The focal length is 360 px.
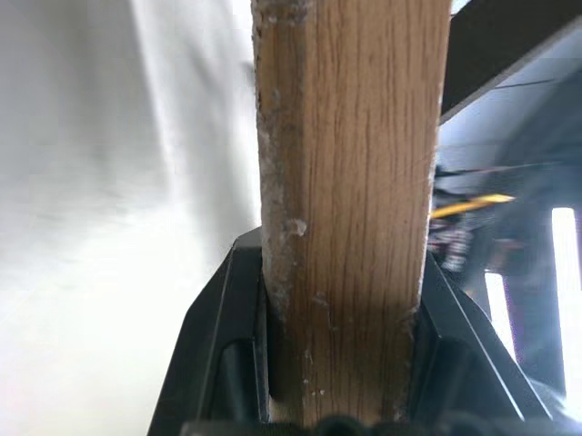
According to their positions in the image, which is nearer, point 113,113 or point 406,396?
point 406,396

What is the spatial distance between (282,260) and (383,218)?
1.8 cm

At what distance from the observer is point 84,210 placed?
0.455 ft

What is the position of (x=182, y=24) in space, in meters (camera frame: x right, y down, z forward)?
(-0.066, -0.119, 0.215)

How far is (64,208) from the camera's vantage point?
13.0cm

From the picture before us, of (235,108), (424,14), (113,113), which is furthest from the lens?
(235,108)

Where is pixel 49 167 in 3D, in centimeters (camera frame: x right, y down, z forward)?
(-8.4, -1.8, 12.4)

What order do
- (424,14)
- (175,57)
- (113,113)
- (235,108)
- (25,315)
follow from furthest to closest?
(235,108)
(175,57)
(113,113)
(25,315)
(424,14)

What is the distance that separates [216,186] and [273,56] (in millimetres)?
214

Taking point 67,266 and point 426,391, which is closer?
point 426,391

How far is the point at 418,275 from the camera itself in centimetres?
6.1

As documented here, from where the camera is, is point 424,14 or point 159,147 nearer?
point 424,14

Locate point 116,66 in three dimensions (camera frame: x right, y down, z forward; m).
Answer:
(-0.078, -0.069, 0.160)

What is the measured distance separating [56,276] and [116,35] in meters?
0.109

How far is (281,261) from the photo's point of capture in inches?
2.38

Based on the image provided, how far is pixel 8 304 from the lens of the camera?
10.8 centimetres

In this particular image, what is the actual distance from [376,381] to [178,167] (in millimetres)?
178

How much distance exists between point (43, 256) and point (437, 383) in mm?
125

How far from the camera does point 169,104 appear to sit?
0.203 m

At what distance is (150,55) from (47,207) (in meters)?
0.103

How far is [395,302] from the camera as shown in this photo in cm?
6.2

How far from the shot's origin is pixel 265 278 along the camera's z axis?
0.065 metres

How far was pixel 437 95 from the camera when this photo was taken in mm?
56
